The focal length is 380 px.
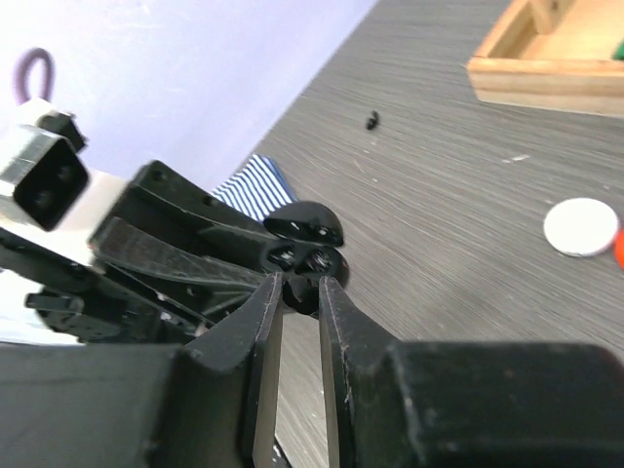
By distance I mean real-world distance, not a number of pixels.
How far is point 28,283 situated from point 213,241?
184 mm

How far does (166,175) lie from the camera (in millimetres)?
225

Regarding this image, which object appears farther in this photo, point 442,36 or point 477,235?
point 442,36

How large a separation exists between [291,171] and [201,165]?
0.696 ft

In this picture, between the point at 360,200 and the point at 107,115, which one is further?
the point at 107,115

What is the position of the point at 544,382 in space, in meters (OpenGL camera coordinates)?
(0.020, -0.012, -0.032)

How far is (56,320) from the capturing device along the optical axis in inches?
12.60

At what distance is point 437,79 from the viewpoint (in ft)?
1.64

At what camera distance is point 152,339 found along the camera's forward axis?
41.3 centimetres

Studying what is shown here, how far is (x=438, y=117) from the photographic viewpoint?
466 mm

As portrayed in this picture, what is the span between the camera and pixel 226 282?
204 millimetres

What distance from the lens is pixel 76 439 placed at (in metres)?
0.03

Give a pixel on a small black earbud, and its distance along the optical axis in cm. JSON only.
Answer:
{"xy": [299, 295], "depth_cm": 19.9}

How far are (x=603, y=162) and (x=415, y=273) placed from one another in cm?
18.8

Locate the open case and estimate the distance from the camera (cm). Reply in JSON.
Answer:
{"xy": [310, 259], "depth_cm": 19.5}

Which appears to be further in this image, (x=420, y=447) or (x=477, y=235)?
(x=477, y=235)

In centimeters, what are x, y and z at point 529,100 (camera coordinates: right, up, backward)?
(22.8, 14.1, -38.8)

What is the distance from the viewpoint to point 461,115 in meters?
0.45

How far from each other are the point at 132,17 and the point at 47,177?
49.1cm
